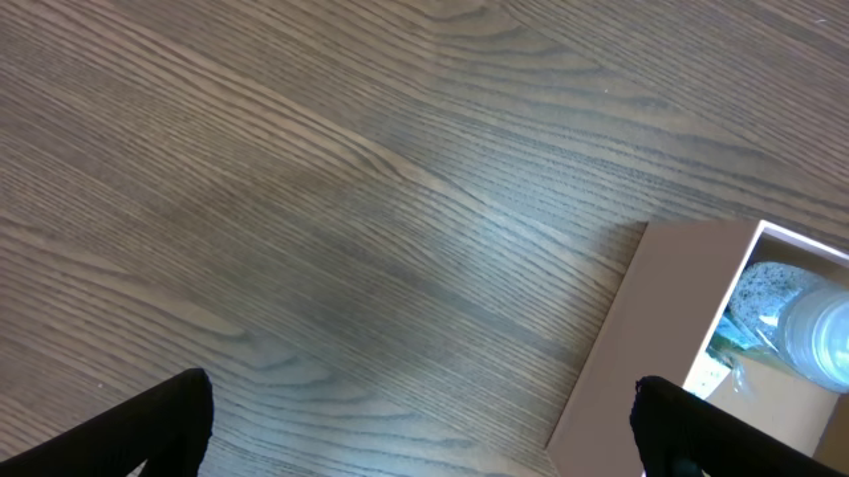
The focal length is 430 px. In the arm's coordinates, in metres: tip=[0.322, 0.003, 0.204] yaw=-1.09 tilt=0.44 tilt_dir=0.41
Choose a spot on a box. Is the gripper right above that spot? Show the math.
Box: at (694, 256)
Going straight down, the gripper lands at: (415, 283)
Error right in the picture ≈ 0.159 m
Error up in the picture ≈ 0.024 m
Picture right, in the arm's axes = (cos(yaw), sin(yaw)) = (cos(-1.09), sin(-1.09)) = (0.462, -0.887)
Picture up, in the arm's axes = (-sin(yaw), cos(yaw)) = (0.887, 0.462)
Move = error right × picture right + error up × picture up = 0.159 × (0.462, -0.887) + 0.024 × (0.887, 0.462) = (0.095, -0.130) m
Goal = tip + move = (0.322, 0.003) + (0.095, -0.130) = (0.417, -0.127) m
Distance to move = √(0.095² + (-0.130)²) = 0.161 m
Lined up (within 0.02 m)? 0.161 ≥ 0.02, so no
